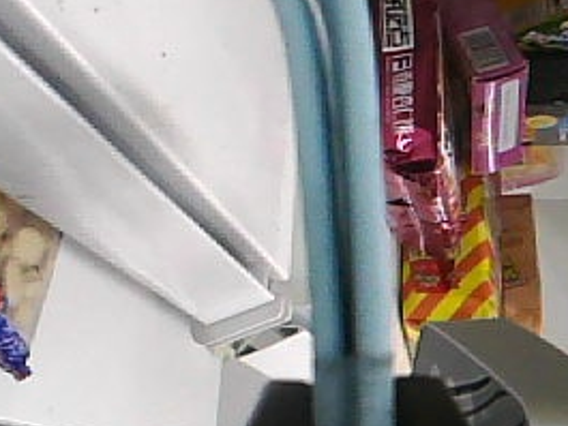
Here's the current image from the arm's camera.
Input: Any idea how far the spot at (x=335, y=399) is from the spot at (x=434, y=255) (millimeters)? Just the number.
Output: 526
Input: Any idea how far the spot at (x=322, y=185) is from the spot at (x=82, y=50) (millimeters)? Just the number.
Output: 149
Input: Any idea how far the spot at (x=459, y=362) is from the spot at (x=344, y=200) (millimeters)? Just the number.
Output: 140
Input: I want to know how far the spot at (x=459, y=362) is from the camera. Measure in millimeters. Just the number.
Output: 235
